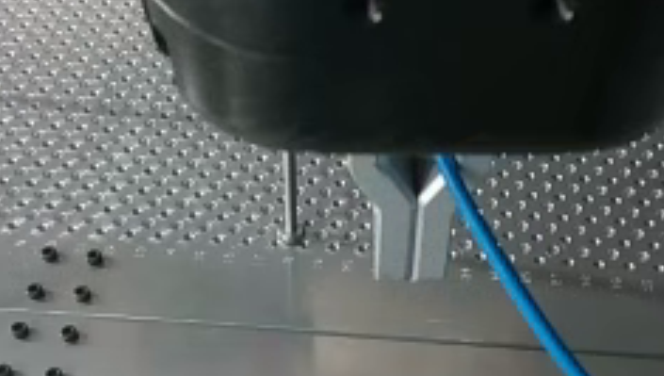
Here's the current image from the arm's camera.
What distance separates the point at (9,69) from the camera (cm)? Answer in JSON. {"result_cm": 70.3}
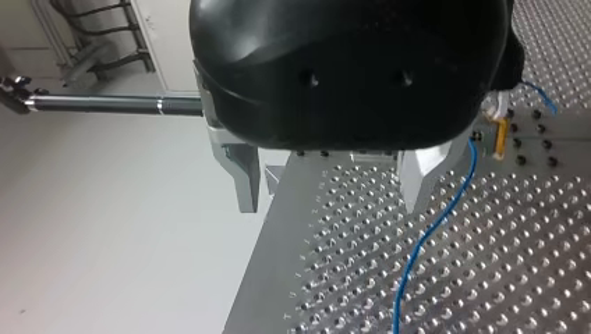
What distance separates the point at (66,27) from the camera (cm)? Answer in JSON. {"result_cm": 199.2}
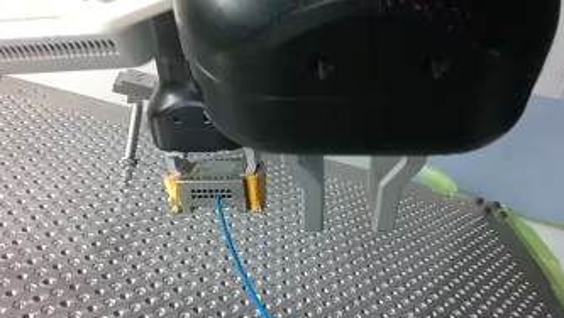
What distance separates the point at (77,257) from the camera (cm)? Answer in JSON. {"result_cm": 45.3}
